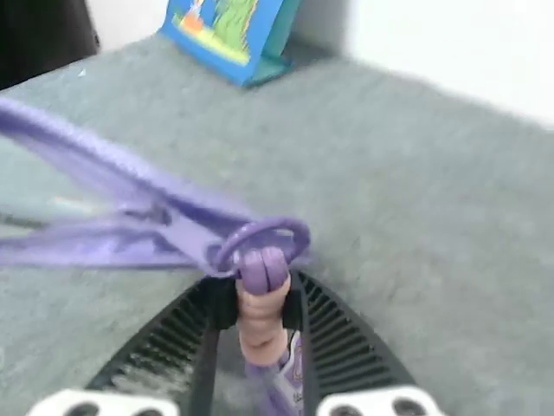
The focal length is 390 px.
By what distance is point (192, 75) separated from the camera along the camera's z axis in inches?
19.39

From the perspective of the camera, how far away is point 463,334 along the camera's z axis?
0.239 m

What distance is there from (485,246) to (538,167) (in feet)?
0.378

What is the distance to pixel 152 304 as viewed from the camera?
262 mm

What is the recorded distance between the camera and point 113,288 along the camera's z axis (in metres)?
0.272

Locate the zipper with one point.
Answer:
(112, 185)

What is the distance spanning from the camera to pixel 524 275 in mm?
267

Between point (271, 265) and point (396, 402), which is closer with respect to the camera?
point (396, 402)

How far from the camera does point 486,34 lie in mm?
385

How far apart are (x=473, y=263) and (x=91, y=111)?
1.368ft

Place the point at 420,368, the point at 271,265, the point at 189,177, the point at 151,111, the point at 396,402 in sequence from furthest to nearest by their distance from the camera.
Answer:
1. the point at 151,111
2. the point at 189,177
3. the point at 420,368
4. the point at 271,265
5. the point at 396,402

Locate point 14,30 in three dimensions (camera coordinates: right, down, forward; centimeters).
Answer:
(-72.0, -47.1, 102.7)

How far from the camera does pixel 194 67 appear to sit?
50.8 centimetres

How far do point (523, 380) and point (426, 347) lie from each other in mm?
53

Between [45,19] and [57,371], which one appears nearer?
[57,371]

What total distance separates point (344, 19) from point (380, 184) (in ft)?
0.873

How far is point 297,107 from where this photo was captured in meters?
0.429

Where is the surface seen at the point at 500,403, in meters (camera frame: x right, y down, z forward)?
(0.116, 0.105, 0.211)
